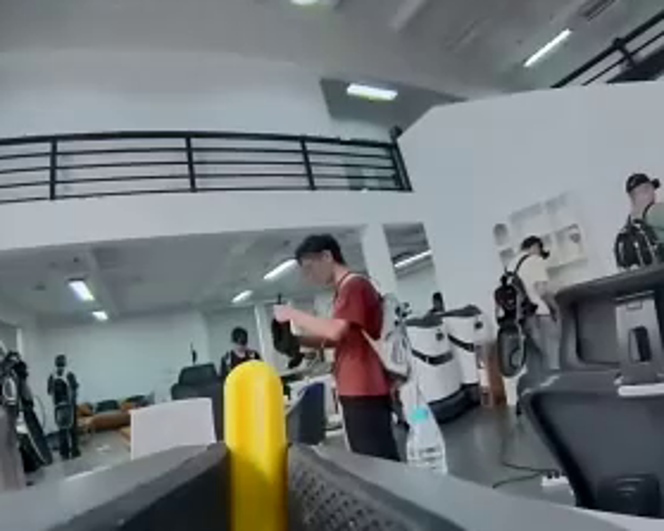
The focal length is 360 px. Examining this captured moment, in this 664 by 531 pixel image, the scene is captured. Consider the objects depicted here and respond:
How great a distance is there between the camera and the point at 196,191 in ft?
12.007

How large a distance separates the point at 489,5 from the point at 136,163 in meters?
5.883

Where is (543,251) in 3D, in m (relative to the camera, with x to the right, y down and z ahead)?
(1.989, -0.137, 3.230)

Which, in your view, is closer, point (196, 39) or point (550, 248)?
point (550, 248)

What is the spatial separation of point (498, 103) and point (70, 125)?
4.690 m

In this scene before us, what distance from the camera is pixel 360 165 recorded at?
16.003 feet

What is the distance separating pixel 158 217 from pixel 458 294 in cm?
343.5

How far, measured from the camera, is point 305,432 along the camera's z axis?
76.71 inches

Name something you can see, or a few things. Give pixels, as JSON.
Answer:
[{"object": "screwdriver", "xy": [255, 505]}]

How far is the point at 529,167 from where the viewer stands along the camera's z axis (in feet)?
11.305

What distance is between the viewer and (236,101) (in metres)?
4.236

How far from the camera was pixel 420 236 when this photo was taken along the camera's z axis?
17.603 feet

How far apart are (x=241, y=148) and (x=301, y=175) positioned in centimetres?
81.3

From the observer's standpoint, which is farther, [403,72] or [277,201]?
[403,72]

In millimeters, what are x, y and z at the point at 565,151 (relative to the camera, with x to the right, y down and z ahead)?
(2227, -1065, 3138)

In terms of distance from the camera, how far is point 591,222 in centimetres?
297.6

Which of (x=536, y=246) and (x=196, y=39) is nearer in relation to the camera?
(x=536, y=246)

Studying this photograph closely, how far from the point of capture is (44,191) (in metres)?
2.932
